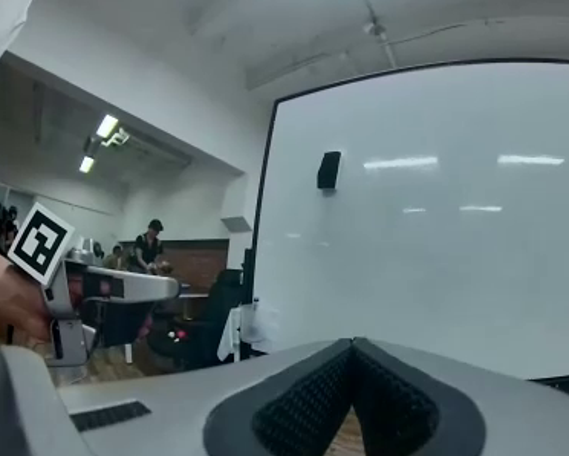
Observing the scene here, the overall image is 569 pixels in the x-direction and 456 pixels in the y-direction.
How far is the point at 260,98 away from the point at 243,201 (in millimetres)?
1340

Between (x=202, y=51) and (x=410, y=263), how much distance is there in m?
2.831

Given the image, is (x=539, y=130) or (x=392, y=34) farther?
(x=392, y=34)

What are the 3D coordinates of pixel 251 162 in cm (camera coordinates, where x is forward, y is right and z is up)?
(275.2, -40.0, 75.3)

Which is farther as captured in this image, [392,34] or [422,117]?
[392,34]

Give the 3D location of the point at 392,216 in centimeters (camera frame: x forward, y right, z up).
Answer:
(52.6, 26.2, 2.9)

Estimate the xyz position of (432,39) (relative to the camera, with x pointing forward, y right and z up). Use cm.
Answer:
(143.9, 118.6, 173.5)

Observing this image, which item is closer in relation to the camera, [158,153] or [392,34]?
[392,34]

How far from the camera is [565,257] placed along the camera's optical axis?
26.5cm

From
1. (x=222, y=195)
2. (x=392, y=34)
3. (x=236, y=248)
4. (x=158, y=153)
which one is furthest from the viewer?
(x=158, y=153)

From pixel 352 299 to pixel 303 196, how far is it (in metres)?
0.327

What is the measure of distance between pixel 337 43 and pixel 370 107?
197.9 cm

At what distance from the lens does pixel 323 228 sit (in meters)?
0.633

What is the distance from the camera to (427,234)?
46.9 centimetres

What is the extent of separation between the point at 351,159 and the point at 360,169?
43 millimetres

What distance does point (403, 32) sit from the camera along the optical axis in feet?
4.763

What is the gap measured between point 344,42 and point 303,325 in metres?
2.503

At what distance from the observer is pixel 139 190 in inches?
214.68

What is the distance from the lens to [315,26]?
1846 millimetres

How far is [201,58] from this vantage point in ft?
7.127

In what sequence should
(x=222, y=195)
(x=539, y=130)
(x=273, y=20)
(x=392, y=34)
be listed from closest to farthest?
(x=539, y=130), (x=392, y=34), (x=273, y=20), (x=222, y=195)

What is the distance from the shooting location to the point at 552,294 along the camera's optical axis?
273 millimetres

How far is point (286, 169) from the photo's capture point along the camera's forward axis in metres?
0.753
